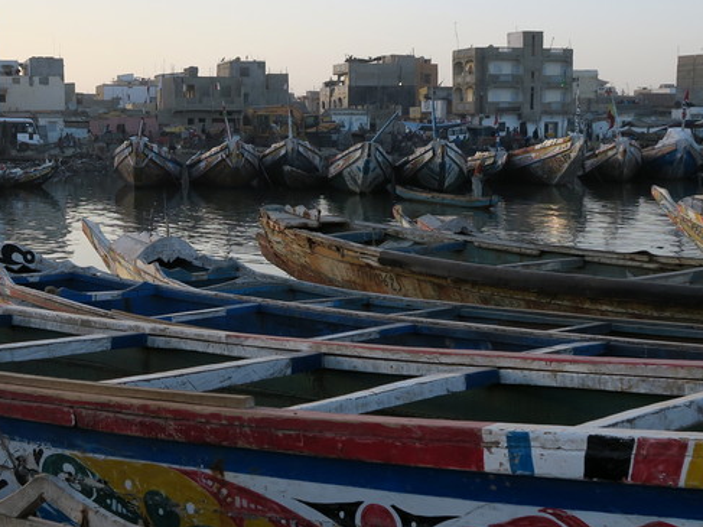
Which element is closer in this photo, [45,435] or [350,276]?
[45,435]

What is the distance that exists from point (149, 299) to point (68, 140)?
56.0 meters

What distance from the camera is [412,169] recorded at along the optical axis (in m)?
42.2

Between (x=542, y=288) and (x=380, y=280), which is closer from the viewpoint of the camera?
(x=542, y=288)

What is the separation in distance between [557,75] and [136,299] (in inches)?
2701

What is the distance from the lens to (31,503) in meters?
3.87

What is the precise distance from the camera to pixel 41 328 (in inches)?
287

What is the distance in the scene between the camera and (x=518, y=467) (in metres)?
3.92

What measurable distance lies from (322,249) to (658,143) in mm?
36453

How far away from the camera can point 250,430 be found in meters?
4.43

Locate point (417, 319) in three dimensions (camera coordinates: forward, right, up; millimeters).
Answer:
(7388, 401, -345)

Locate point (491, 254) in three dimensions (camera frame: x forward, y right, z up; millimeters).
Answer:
(13863, 1586, 95)

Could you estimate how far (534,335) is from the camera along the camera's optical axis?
6807 mm

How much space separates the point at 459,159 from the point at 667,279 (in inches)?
1276

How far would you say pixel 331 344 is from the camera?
592 cm

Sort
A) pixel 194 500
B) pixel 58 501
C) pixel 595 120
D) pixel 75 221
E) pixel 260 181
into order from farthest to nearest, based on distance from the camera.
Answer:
1. pixel 595 120
2. pixel 260 181
3. pixel 75 221
4. pixel 194 500
5. pixel 58 501

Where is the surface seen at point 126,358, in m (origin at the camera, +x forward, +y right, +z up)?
(6.69, -1.27, -0.54)

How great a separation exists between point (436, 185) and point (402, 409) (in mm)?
36581

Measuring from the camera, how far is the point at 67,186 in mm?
46444

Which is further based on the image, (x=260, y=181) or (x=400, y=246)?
(x=260, y=181)

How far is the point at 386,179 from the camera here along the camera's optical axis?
1652 inches

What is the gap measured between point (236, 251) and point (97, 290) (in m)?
15.1

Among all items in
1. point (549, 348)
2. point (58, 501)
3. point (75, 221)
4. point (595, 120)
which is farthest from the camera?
point (595, 120)
